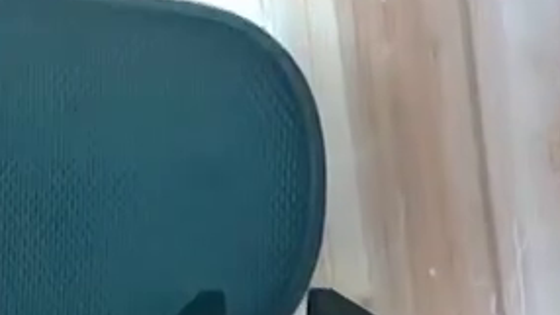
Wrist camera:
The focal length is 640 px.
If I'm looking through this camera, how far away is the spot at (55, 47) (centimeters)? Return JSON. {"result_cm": 12.0}
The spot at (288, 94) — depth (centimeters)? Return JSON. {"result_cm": 13.2}
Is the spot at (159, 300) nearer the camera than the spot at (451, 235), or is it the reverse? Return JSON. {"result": "spot at (159, 300)"}
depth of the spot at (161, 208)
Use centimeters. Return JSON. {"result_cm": 12.3}
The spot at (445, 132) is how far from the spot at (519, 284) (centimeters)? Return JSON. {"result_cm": 4.6}
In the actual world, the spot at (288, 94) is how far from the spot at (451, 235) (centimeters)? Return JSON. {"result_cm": 6.7}
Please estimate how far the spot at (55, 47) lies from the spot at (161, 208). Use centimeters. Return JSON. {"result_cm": 3.7}
